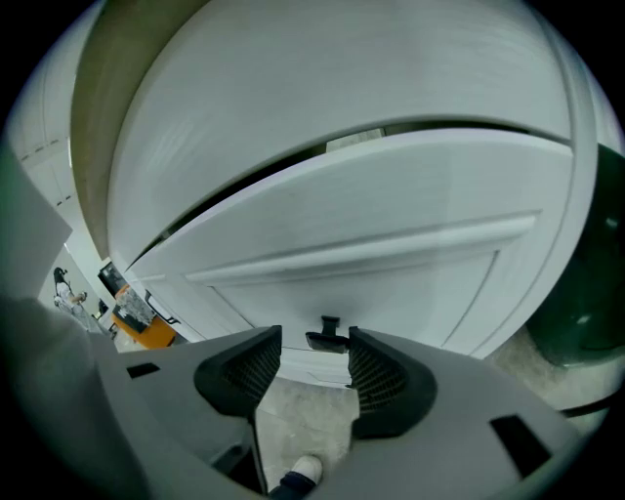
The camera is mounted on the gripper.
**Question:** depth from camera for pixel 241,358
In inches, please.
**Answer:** 2.2 in from the camera.

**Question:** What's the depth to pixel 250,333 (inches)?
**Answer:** It's 3.1 in away.

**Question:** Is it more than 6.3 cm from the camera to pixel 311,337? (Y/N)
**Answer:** Y

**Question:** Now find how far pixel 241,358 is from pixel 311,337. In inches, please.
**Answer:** About 2.3 in, straight-line.

